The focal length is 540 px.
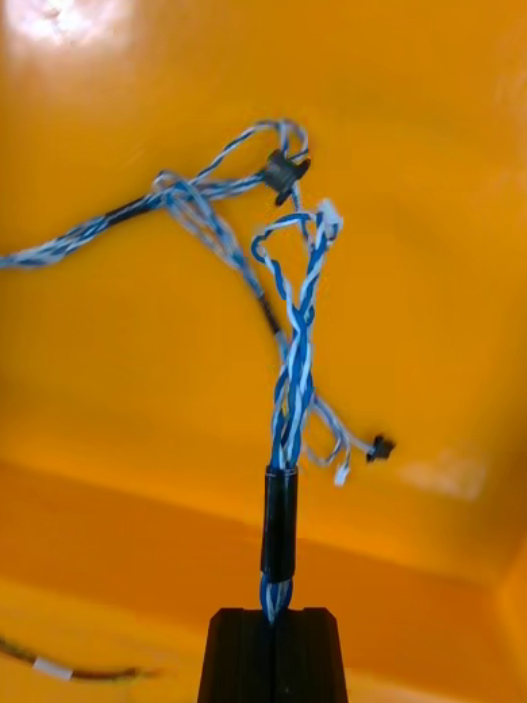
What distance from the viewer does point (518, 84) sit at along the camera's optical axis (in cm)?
18.5

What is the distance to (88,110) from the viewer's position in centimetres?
20.3

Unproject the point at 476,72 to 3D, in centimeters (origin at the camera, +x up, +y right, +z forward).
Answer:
(9.7, 7.4, 18.5)

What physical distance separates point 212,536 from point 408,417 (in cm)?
11.3

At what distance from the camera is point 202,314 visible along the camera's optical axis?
0.230m

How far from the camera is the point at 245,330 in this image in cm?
23.1

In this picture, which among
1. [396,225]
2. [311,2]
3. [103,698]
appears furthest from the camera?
[103,698]

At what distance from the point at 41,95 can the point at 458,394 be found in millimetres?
206

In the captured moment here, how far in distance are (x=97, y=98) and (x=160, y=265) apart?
0.066m

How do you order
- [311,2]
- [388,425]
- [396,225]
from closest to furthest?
[311,2], [396,225], [388,425]

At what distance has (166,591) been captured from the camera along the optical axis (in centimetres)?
23.0

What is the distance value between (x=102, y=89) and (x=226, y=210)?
0.205ft

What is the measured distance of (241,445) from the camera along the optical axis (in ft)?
0.831

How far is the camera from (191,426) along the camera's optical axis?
0.252 m

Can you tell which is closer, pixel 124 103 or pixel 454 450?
pixel 124 103

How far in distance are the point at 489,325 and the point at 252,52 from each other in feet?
0.455

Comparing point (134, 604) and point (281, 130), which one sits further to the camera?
point (134, 604)

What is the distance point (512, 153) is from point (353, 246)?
0.066m

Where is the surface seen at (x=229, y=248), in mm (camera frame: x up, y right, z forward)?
(41, -14, 212)

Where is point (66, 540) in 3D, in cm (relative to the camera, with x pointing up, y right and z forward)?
(-8.6, -9.0, 24.2)

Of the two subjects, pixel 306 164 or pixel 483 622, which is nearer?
pixel 306 164

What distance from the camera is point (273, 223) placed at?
20.8cm

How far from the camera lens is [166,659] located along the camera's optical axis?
0.732 feet
